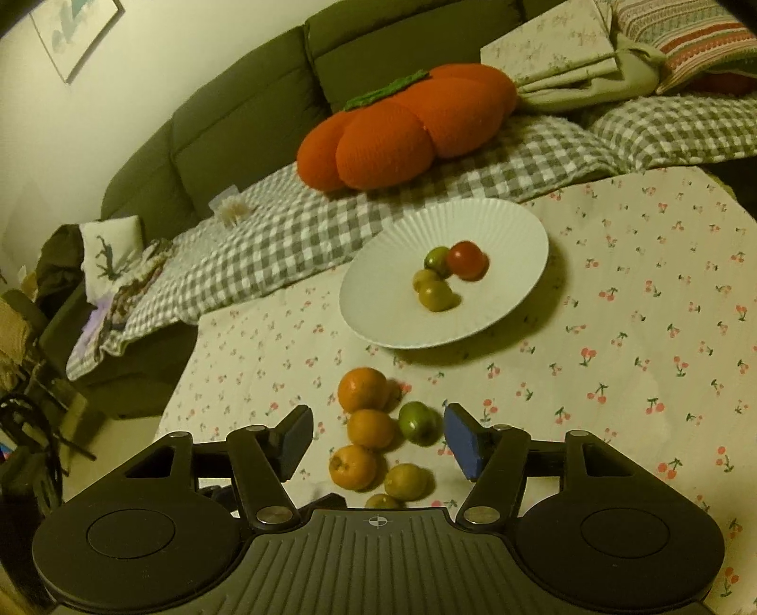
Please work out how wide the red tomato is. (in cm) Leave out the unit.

4.0

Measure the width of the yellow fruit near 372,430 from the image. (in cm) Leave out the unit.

3.5

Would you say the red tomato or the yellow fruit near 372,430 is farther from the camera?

red tomato

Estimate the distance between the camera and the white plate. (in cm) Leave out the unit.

34.7

